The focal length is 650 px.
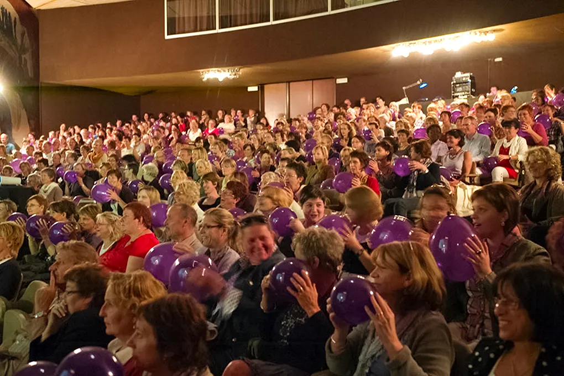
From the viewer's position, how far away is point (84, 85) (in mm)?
16422

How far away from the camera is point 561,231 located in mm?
2688

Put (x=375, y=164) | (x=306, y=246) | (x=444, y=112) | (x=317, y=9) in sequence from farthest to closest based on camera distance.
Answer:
(x=317, y=9) → (x=444, y=112) → (x=375, y=164) → (x=306, y=246)

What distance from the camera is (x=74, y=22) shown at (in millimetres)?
15266

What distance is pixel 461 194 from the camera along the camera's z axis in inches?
196

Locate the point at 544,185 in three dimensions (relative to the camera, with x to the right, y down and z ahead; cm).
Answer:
(147, -1, 365)

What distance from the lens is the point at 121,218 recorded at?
14.2 feet

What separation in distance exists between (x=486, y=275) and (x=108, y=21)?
1410cm

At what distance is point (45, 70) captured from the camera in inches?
608

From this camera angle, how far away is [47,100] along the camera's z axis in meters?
16.7

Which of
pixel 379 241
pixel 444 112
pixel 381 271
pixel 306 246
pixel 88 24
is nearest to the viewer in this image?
pixel 381 271

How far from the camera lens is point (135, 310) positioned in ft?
7.95

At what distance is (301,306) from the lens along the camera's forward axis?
2.60 meters

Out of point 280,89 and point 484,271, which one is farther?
point 280,89

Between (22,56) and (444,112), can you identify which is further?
(22,56)

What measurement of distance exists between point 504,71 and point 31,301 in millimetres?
10626

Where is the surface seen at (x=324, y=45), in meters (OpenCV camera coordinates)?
(0.74, -2.47, 11.30)

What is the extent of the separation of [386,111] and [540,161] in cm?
711

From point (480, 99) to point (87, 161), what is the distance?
19.5 feet

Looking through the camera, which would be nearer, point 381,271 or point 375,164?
point 381,271

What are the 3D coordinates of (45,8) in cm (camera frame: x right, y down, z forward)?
(-576, -437, 1585)

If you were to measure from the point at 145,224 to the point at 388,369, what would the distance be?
2608 mm

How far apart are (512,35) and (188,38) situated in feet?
22.1
